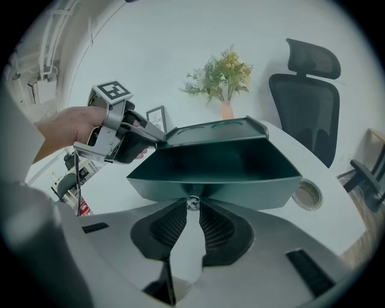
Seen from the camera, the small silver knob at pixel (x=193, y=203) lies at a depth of 105 millimetres.
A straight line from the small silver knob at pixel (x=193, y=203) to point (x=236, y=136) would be 132 millimetres long.
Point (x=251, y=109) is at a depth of 425 millimetres.
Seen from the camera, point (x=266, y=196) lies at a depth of 98 millimetres.
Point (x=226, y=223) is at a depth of 61 millimetres.
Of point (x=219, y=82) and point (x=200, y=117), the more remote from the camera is point (x=200, y=117).
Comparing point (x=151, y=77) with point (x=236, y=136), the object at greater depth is point (x=151, y=77).
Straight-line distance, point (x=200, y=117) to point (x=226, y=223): 544 millimetres.
